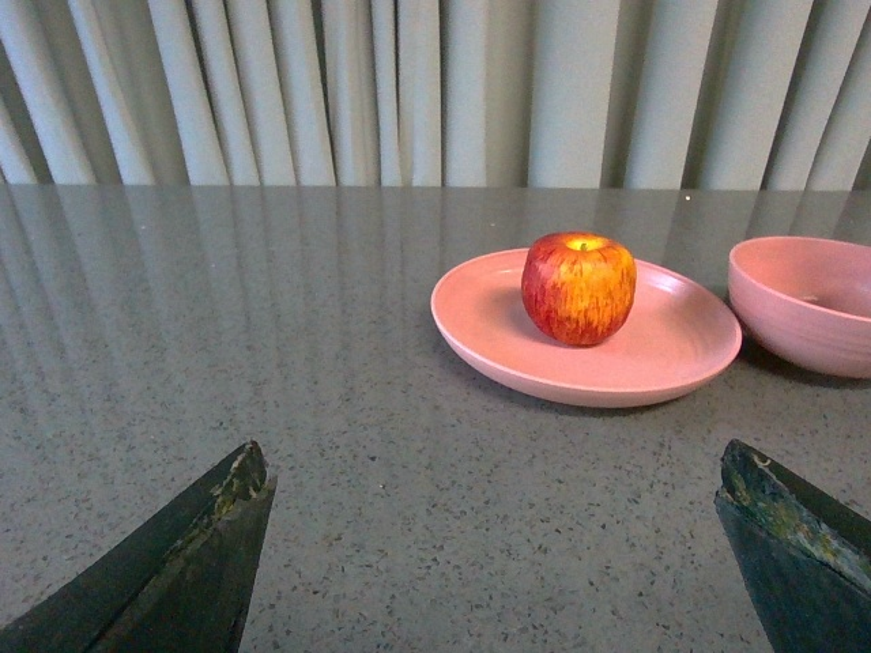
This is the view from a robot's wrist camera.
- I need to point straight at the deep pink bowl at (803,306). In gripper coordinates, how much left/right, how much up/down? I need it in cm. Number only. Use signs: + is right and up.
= (+19.3, -6.4)
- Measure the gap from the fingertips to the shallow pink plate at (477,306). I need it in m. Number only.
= 0.293
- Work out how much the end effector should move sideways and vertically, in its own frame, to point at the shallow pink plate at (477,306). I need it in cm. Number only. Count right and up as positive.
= (+2.2, -10.9)
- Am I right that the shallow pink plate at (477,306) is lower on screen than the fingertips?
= no
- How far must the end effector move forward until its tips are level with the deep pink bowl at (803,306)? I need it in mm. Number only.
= 184
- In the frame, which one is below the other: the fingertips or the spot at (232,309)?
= the fingertips
